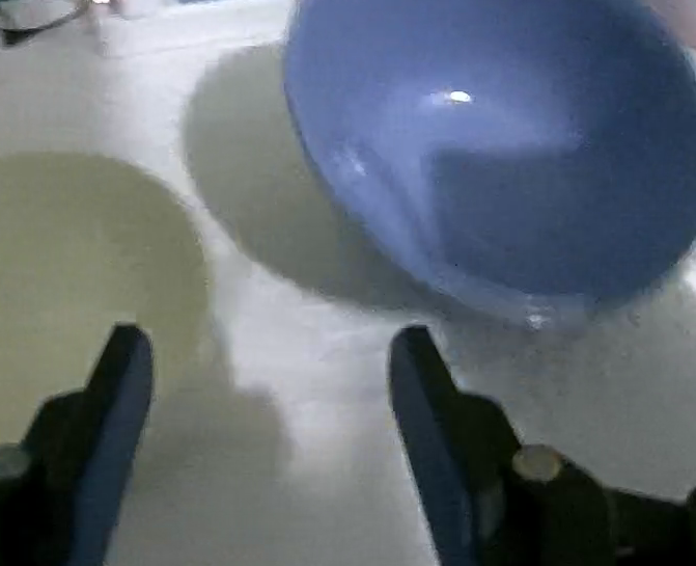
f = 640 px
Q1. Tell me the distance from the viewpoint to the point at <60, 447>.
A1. Approx. 82 millimetres

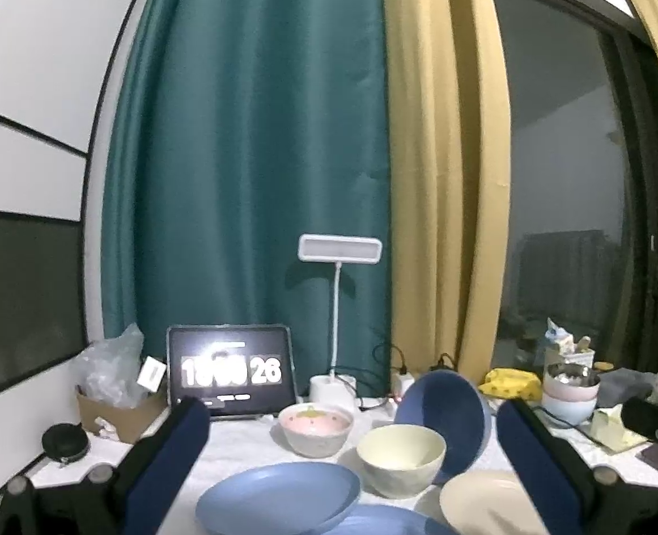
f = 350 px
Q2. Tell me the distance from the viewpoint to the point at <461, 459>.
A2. Approx. 402 millimetres

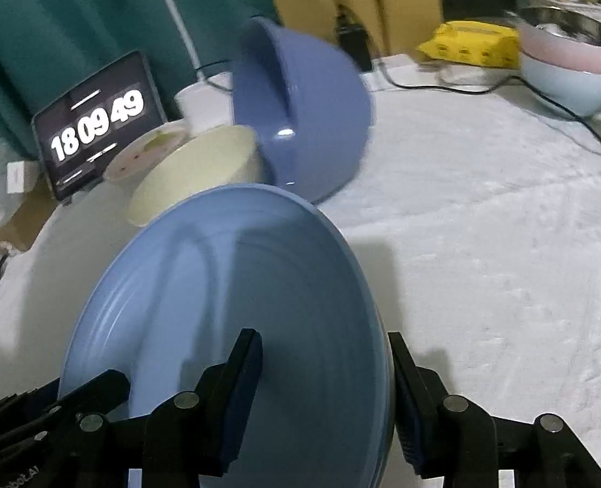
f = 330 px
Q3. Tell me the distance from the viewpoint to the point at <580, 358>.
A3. Approx. 121 millimetres

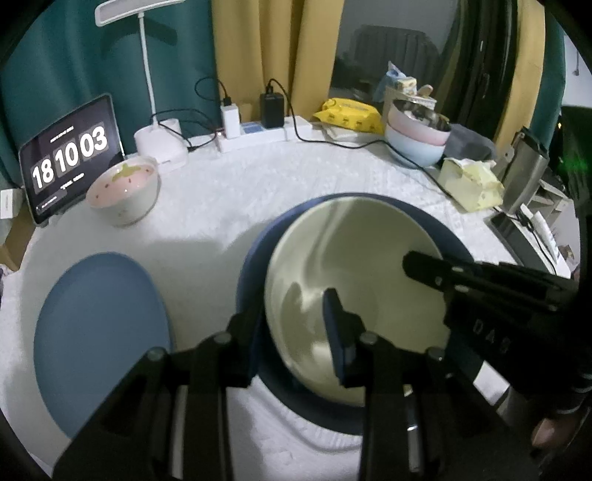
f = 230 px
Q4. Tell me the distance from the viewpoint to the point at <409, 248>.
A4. Approx. 142 millimetres

